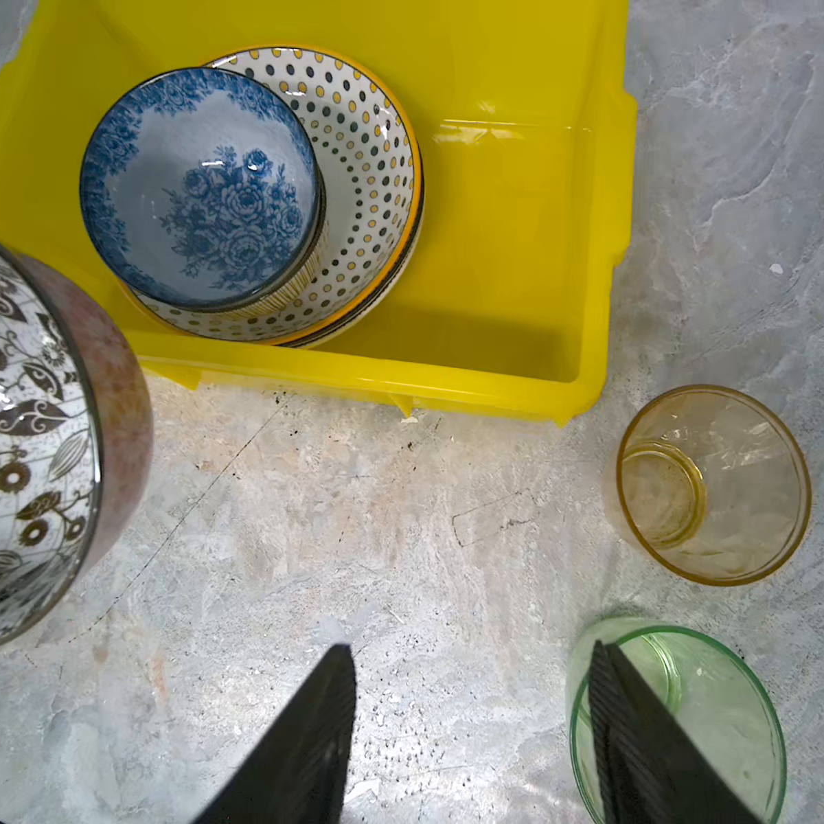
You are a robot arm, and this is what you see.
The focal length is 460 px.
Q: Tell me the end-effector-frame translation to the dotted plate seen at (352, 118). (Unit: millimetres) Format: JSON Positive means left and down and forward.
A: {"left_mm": 77, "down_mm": -109, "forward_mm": 312}
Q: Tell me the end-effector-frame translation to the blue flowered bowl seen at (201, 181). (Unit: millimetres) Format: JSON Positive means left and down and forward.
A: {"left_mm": 153, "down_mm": -75, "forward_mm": 236}
